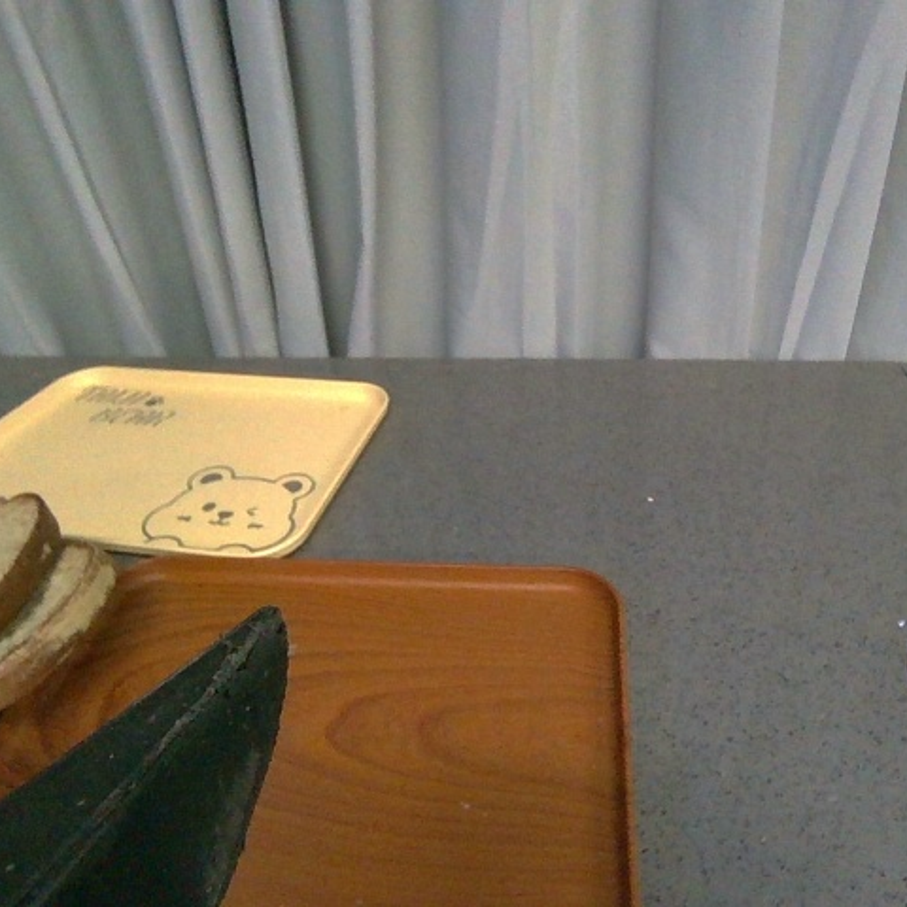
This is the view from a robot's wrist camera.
How far do I need to slide sideways to line up with the bread at <65, 613>? Answer in a sentence. Answer: With respect to the gripper tips, the lateral displacement of the bread at <65, 613> is 22.5 centimeters left.
Which way is the wooden tray at <450, 770> from the hand, and how far along each of the hand's axes? Answer in a sentence. Answer: Expressed in the hand's own frame, the displacement to the wooden tray at <450, 770> is 4.8 centimeters left, 22.5 centimeters down and 15.1 centimeters forward.
Along the approach direction, how far is the bread at <65, 613> past the fingertips? Answer in a sentence. Answer: The forward offset of the bread at <65, 613> from the gripper's fingertips along the gripper's pointing direction is 18.5 centimeters.
